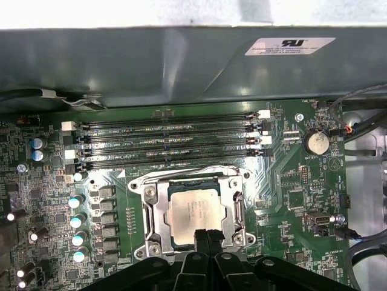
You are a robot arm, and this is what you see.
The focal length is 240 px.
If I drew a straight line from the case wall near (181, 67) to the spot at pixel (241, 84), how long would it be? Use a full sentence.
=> The distance separating the case wall near (181, 67) and the spot at pixel (241, 84) is roughly 5.7 cm.
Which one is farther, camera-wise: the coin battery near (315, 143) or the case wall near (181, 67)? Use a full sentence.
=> Of the coin battery near (315, 143) and the case wall near (181, 67), the more distant from the viewpoint is the coin battery.
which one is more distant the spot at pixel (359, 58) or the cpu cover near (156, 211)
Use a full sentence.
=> In terms of distance to the camera, between the spot at pixel (359, 58) and the cpu cover near (156, 211) the larger belongs to the cpu cover near (156, 211).
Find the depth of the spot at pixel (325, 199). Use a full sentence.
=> The distance between the camera and the spot at pixel (325, 199) comes out to 21.7 cm.
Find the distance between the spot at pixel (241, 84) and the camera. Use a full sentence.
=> In camera coordinates, the spot at pixel (241, 84) has a depth of 15.2 cm.
